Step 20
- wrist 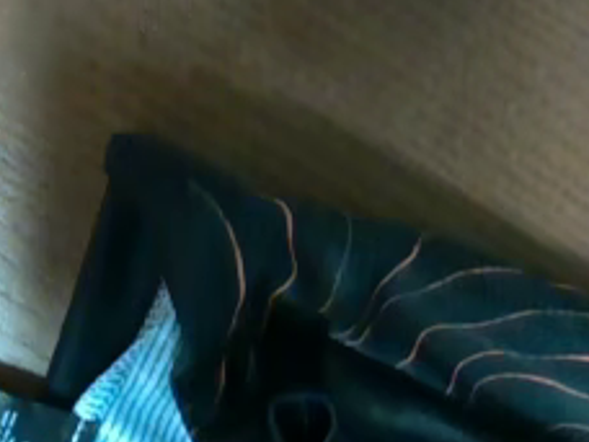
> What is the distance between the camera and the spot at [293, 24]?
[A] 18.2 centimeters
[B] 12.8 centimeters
A
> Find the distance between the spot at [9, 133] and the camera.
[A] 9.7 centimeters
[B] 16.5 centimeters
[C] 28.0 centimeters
B
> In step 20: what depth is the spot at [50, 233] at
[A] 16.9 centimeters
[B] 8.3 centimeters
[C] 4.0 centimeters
A
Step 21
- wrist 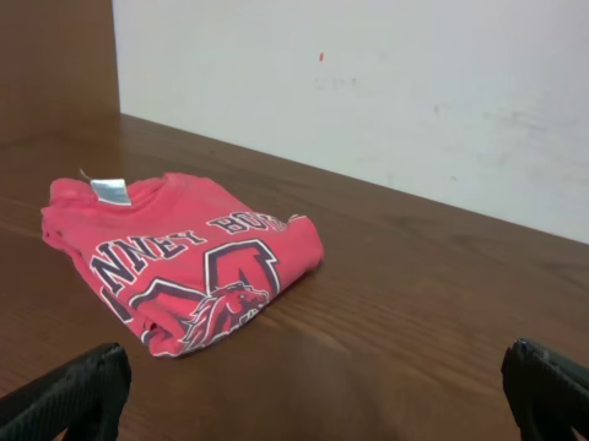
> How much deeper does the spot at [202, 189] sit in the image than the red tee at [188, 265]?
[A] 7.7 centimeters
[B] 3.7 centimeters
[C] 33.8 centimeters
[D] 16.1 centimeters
D
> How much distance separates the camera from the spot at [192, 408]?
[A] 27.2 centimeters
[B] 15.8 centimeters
A
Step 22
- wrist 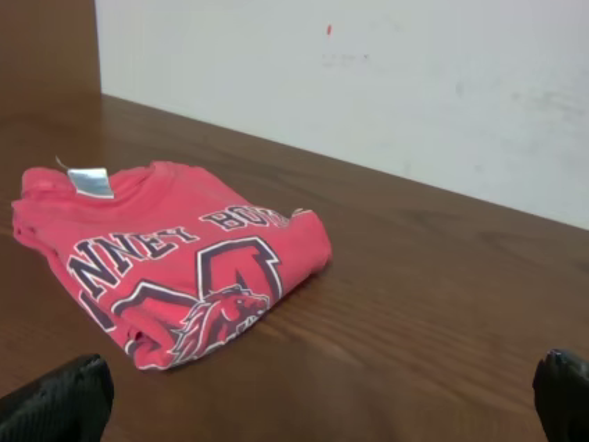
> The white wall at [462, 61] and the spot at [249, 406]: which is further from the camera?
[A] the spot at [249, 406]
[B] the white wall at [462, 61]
B
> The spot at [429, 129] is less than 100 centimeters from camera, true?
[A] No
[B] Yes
B
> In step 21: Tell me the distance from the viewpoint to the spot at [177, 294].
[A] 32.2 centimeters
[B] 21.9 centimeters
A
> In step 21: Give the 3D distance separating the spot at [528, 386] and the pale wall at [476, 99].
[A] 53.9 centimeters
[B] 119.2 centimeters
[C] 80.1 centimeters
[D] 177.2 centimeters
A
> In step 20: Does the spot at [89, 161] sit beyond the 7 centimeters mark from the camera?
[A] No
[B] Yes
B
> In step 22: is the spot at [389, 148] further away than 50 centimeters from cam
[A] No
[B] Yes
B
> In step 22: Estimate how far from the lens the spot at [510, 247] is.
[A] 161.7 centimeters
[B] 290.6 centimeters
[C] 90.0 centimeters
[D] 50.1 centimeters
D
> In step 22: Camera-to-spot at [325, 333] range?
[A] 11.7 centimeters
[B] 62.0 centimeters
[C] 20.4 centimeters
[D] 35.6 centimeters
D
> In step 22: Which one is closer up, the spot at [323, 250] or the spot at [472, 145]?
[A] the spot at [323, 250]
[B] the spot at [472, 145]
A
